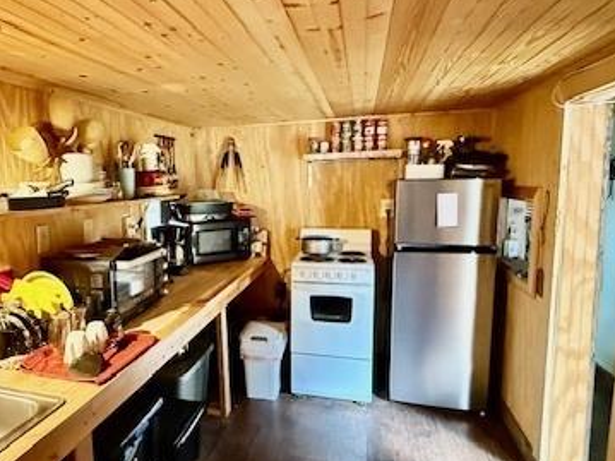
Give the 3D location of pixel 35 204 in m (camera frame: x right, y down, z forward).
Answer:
(-1.00, -0.09, 1.50)

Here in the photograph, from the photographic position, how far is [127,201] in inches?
87.9

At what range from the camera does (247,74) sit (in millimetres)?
2044

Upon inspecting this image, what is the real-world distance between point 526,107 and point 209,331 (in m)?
2.29

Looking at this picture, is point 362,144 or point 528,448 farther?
point 362,144

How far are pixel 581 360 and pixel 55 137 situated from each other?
271cm

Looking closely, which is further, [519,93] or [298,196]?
[298,196]

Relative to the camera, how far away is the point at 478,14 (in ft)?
4.77

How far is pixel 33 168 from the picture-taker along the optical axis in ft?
6.34

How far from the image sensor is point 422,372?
324 cm

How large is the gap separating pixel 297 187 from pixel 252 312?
111cm

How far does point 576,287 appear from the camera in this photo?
2.38m

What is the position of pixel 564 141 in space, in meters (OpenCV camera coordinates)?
(1.11, -0.40, 2.33)

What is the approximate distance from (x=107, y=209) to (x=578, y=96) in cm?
239

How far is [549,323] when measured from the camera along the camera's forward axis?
2.43 metres

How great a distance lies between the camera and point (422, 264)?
3160 mm

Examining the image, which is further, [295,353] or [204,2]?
[295,353]

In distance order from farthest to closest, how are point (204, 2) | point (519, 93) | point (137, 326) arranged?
1. point (519, 93)
2. point (137, 326)
3. point (204, 2)

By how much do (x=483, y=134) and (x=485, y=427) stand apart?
1.99 m

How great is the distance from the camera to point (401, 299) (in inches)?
126

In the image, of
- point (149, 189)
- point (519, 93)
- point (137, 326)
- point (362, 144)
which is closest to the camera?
point (137, 326)

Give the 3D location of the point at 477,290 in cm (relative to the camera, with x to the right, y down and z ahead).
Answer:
(101, 38, 314)

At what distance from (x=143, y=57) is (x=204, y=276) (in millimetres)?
1668
